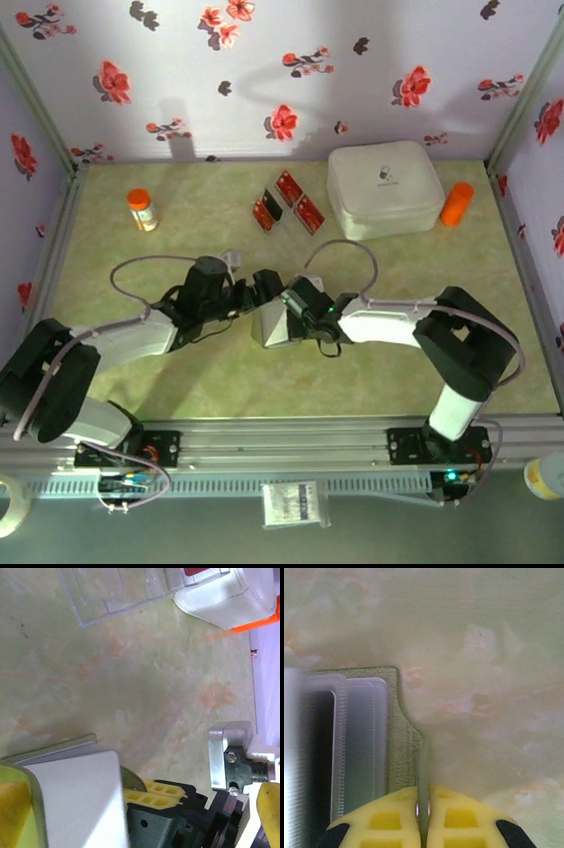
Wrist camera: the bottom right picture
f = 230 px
Input: To get the card holder at 403,743 straight ahead of the gripper, up or down in its camera view?
Output: up
